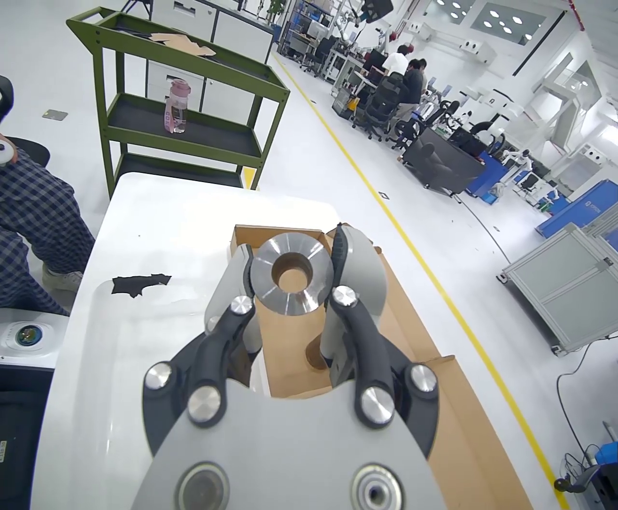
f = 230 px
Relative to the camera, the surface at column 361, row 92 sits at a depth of twelve feet.
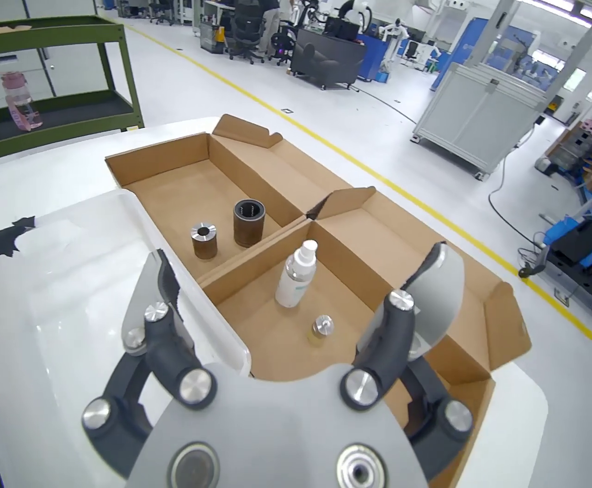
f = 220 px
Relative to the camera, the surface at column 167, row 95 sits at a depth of seven feet.
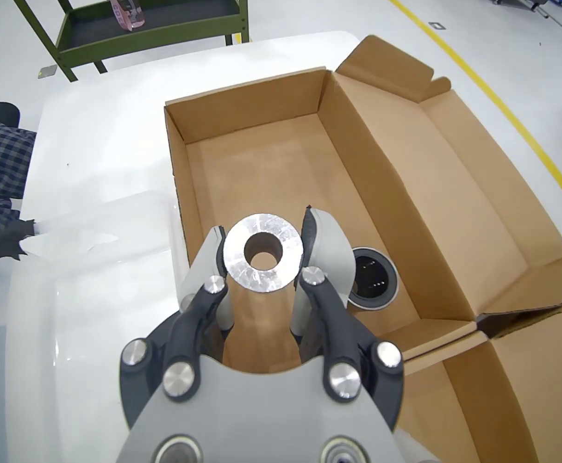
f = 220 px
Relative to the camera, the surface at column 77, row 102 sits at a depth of one foot.
